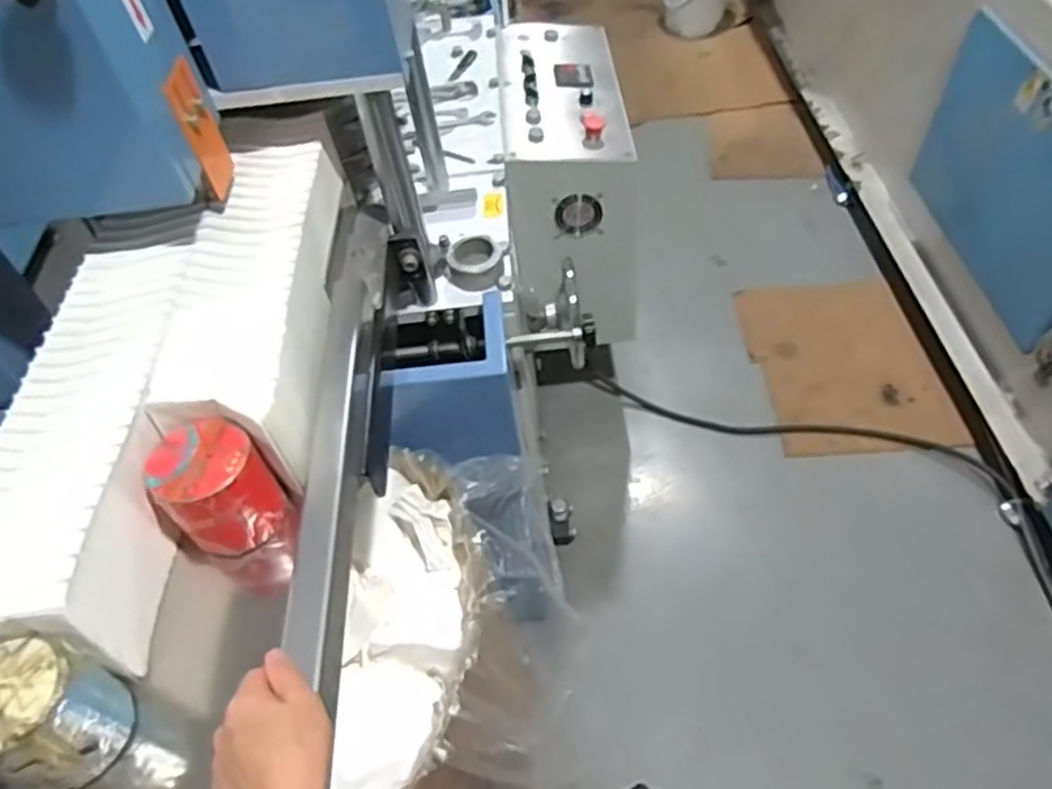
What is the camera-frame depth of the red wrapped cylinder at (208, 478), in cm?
65.0
